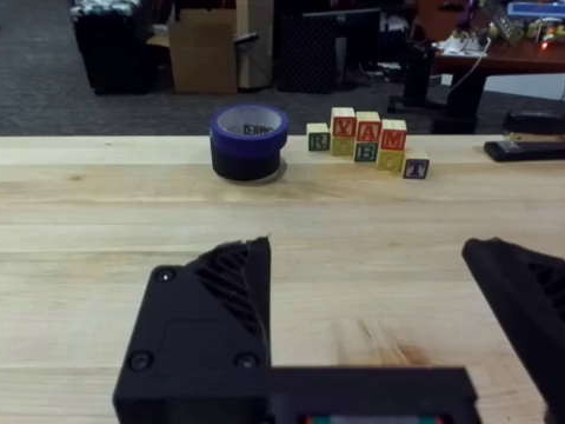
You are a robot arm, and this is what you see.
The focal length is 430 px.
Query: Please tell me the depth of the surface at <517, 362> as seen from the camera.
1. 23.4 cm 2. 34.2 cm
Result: 2
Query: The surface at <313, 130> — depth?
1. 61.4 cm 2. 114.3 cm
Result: 1
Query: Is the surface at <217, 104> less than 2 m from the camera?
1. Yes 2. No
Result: 2
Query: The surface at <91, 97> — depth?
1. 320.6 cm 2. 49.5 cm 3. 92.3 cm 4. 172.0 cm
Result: 1
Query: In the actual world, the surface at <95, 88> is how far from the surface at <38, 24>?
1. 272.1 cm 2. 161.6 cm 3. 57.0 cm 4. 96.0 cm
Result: 1
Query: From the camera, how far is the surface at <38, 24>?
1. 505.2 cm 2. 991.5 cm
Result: 1
